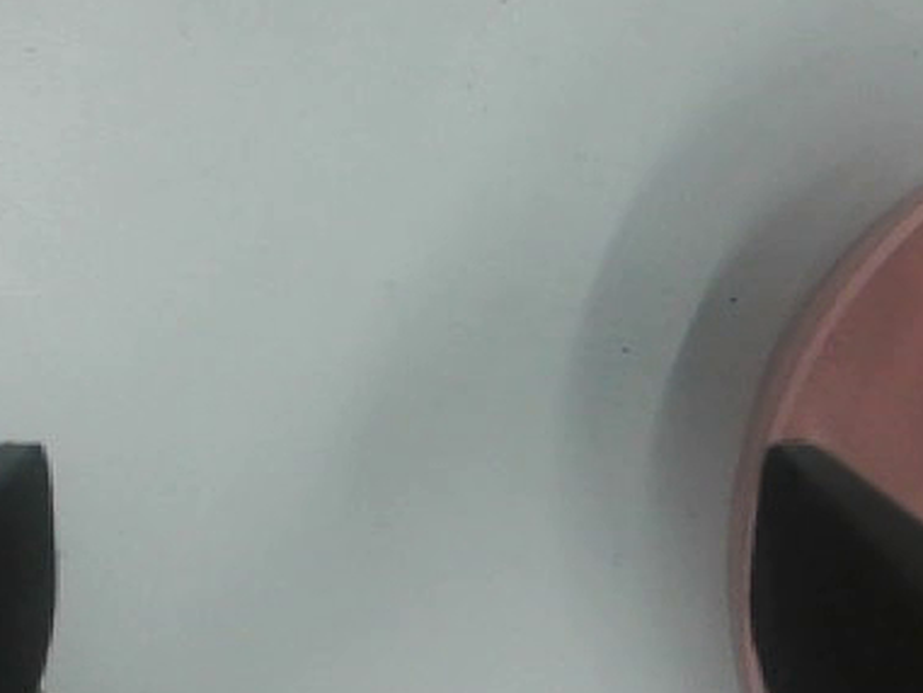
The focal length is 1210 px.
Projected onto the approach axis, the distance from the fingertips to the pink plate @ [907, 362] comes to 14 centimetres.
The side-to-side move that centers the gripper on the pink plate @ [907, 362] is 12 centimetres right.
